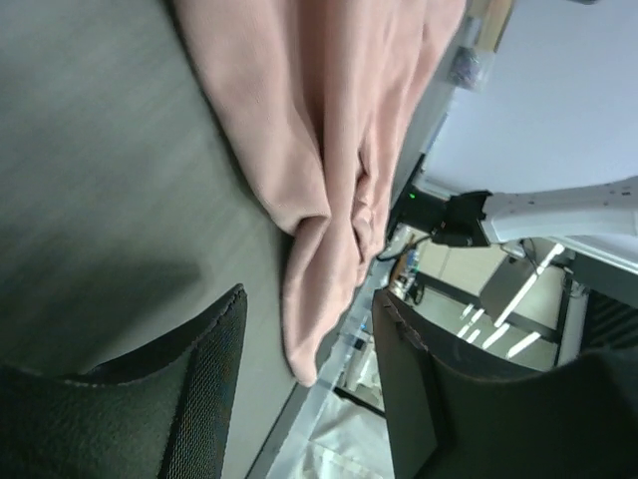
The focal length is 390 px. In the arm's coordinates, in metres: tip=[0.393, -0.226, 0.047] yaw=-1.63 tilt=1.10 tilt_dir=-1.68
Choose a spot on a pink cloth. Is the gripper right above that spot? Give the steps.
Pink cloth: at (315, 84)
Going straight down, the gripper lands at: (235, 256)
Error right in the picture: about 0.053 m
Error up in the picture: about 0.049 m
Picture right, in the arm's axes = (cos(yaw), sin(yaw)) = (cos(-1.63), sin(-1.63)) = (-0.059, -0.998)
Picture up, in the arm's axes = (-sin(yaw), cos(yaw)) = (0.998, -0.059)
Move = error right * picture right + error up * picture up = 0.053 * (-0.059, -0.998) + 0.049 * (0.998, -0.059) = (0.046, -0.056) m
New position = tip + move = (0.393, -0.226) + (0.046, -0.056) = (0.439, -0.282) m
Length of the move = sqrt(0.046^2 + (-0.056)^2) = 0.072 m
Lined up (within 0.02 m)? 0.072 >= 0.02, so no
